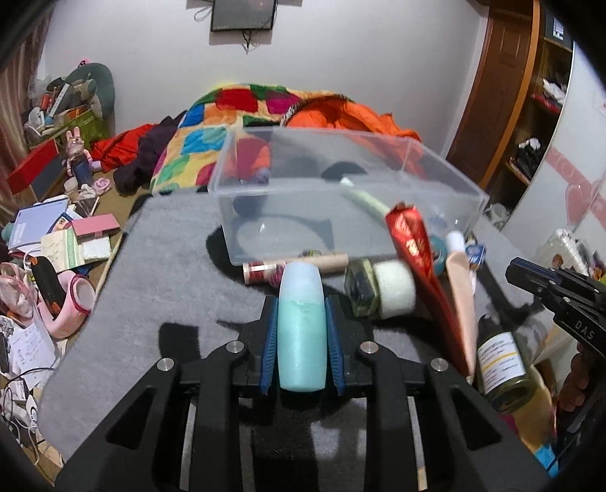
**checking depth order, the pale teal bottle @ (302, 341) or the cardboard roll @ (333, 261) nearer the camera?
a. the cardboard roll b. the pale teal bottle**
b

